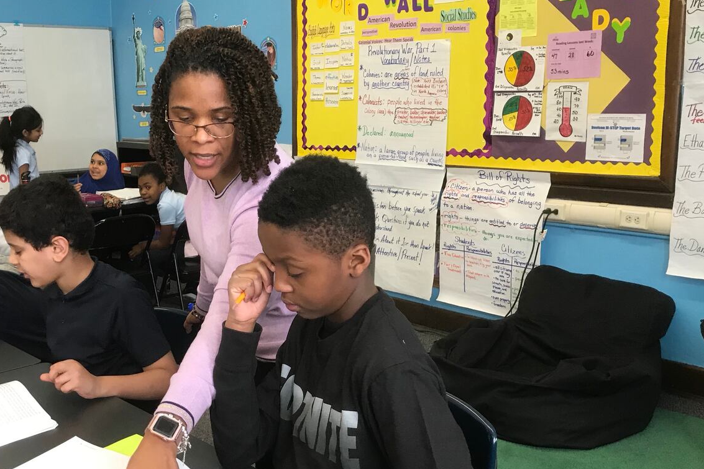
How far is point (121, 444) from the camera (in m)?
1.106
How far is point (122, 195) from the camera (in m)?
4.408
